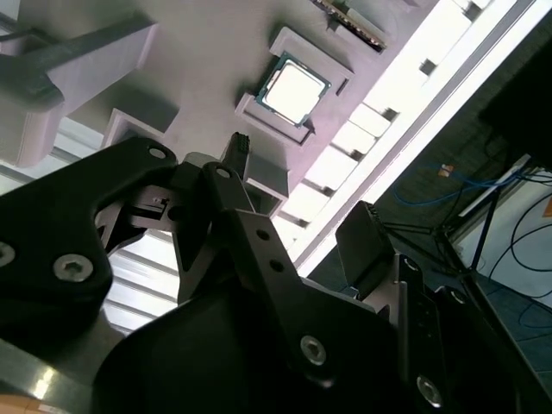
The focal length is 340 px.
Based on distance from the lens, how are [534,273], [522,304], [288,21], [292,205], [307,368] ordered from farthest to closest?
[522,304] > [534,273] > [292,205] > [288,21] > [307,368]

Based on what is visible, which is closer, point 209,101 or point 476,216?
point 209,101

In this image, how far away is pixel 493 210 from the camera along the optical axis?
43.27 inches

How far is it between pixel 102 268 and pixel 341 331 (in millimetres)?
52

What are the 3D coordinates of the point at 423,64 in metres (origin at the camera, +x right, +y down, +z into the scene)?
(0.103, -0.098, 0.236)

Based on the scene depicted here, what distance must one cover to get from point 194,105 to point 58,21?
96 mm

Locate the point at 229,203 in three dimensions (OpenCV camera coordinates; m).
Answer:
(-0.013, 0.000, 0.100)

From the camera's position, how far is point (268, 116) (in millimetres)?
240

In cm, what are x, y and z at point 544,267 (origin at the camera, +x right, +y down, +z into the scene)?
(107.0, 24.9, 134.0)

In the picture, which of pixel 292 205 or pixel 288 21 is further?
pixel 292 205

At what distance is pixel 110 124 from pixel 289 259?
176 millimetres

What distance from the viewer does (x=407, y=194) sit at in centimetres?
131.8

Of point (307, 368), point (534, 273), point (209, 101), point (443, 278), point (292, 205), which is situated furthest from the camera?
point (443, 278)

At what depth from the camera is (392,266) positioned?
120 millimetres

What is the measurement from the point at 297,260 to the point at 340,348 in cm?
27.1

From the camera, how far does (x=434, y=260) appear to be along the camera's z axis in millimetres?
1116

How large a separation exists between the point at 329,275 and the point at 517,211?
76.8cm

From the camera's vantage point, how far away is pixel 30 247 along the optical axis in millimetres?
62

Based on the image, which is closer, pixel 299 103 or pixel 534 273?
pixel 299 103

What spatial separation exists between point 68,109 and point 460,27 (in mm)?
238

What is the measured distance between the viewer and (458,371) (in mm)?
93

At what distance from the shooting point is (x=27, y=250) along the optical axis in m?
0.061

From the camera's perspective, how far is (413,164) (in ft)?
4.071
